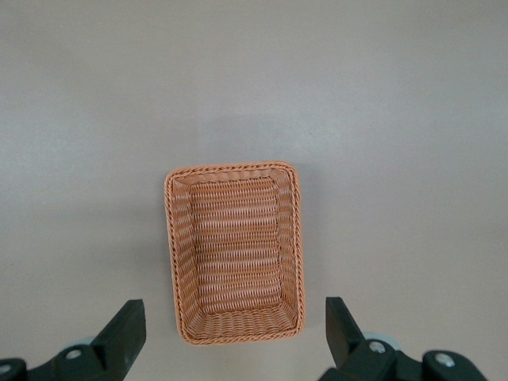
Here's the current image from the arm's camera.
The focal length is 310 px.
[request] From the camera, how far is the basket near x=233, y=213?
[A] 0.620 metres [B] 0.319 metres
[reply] [A]
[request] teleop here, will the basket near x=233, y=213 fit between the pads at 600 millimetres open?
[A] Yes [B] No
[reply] [A]
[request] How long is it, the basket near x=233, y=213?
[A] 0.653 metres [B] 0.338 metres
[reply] [B]
